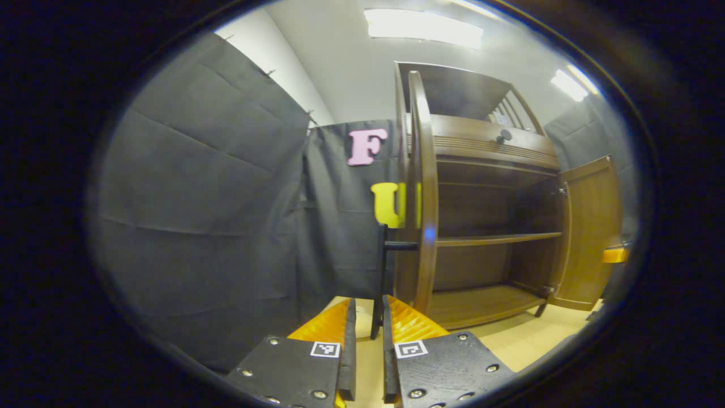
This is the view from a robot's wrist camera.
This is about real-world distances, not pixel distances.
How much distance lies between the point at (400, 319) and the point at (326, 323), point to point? 43 millimetres
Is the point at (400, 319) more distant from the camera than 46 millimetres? yep
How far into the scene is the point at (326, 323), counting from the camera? 85 millimetres
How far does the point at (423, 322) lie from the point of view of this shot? 79 millimetres
